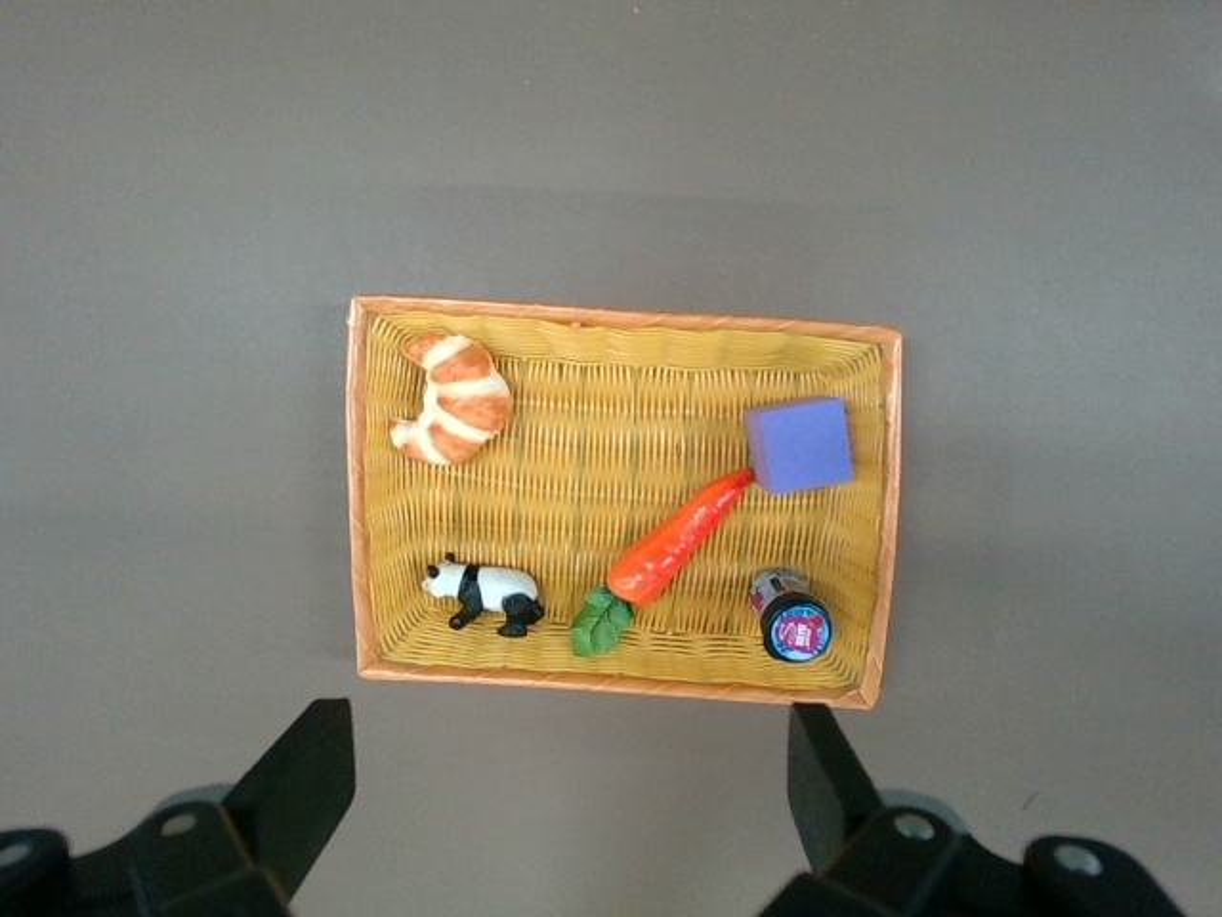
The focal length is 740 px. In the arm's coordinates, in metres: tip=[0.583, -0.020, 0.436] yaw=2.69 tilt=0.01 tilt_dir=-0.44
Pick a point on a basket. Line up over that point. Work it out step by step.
Basket: pixel (631, 400)
Going straight down, the gripper lands at: (610, 496)
Gap right in the picture ≈ 0.017 m
Gap up in the picture ≈ 0.076 m
Picture right, in the arm's axes = (cos(yaw), sin(yaw)) = (cos(2.69), sin(2.69)) = (-0.900, 0.436)
Picture up, in the arm's axes = (-sin(yaw), cos(yaw)) = (-0.436, -0.900)
Move = gap right × picture right + gap up × picture up = 0.017 × (-0.900, 0.436) + 0.076 × (-0.436, -0.900) = (-0.048, -0.061) m
Goal = tip + move = (0.583, -0.020) + (-0.048, -0.061) = (0.535, -0.081) m
Distance to move = √((-0.048)² + (-0.061)²) = 0.078 m
Lined up to begin with (within 0.02 m)? 0.078 ≥ 0.02, so no
